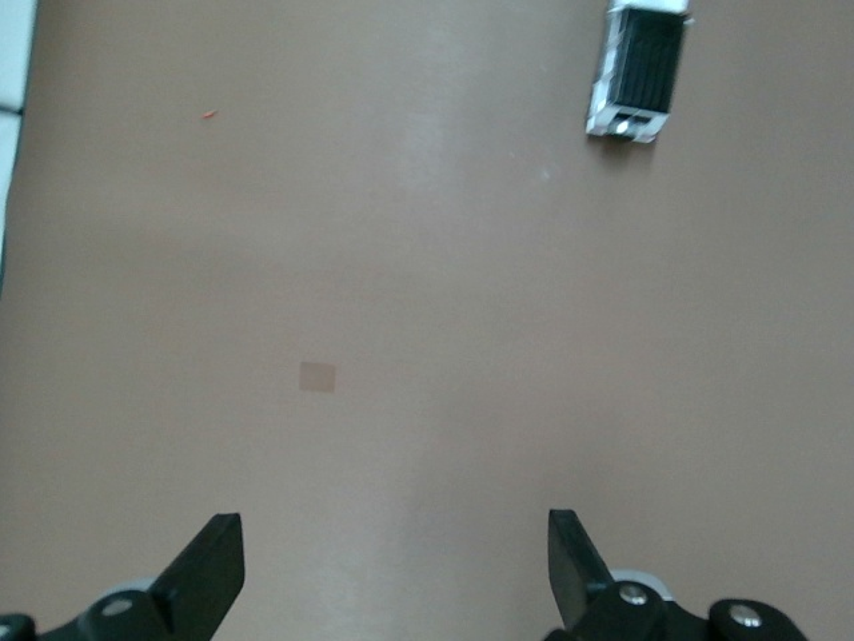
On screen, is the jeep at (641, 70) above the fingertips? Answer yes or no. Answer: Yes.
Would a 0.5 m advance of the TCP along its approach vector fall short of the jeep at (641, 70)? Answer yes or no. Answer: No.
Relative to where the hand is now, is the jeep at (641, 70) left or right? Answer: Right.
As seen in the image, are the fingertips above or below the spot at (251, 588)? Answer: Above.
